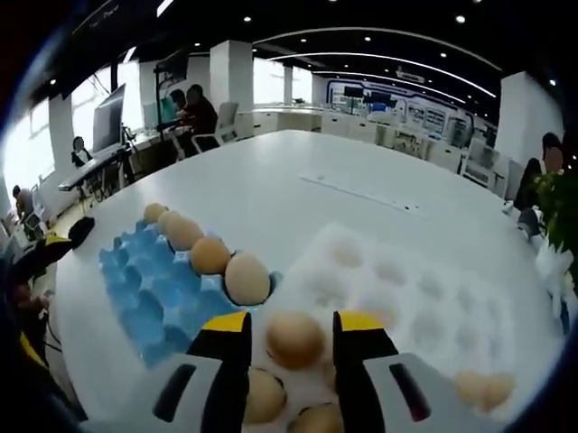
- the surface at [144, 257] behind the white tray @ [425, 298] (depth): 2.7 centimetres
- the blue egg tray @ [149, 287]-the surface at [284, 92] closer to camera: the blue egg tray @ [149, 287]
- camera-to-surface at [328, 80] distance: 613.7 centimetres
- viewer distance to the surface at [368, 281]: 16.6 centimetres
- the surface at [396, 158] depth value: 65.9 centimetres
